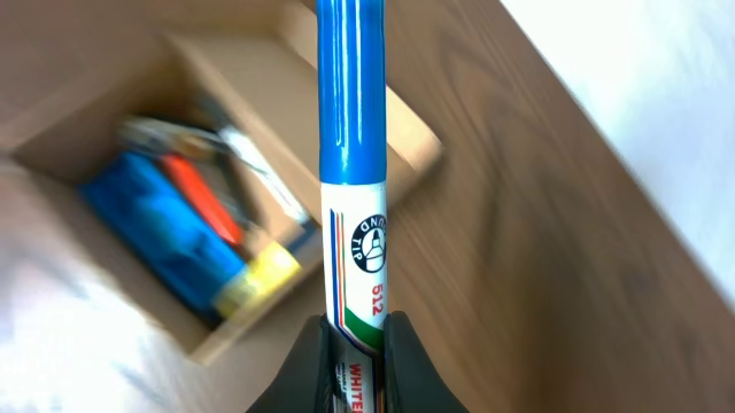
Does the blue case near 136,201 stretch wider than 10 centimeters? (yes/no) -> no
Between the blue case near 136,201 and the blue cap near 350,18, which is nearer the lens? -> the blue cap
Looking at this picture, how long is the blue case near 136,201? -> 14.2 centimeters
